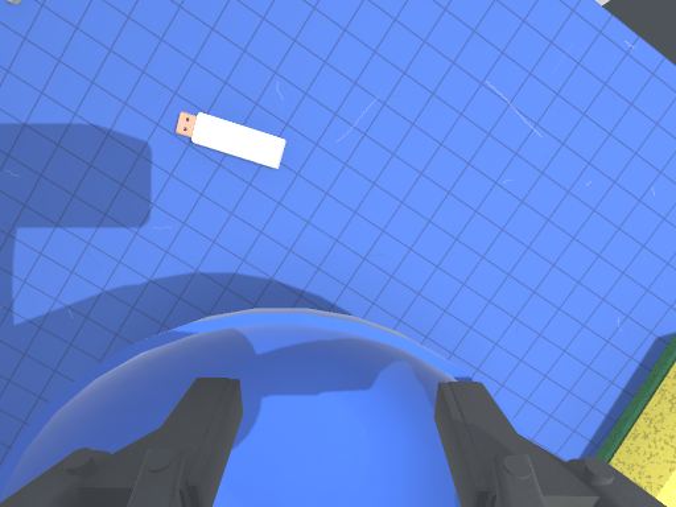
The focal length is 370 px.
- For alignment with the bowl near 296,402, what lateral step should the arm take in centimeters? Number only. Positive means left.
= 1.8
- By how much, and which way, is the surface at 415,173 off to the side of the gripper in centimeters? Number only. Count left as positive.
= -3.0
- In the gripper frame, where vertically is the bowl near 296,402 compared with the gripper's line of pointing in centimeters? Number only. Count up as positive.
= -4.5
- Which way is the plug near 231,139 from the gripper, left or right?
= left
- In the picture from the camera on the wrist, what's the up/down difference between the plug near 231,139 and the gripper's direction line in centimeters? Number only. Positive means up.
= 6.1
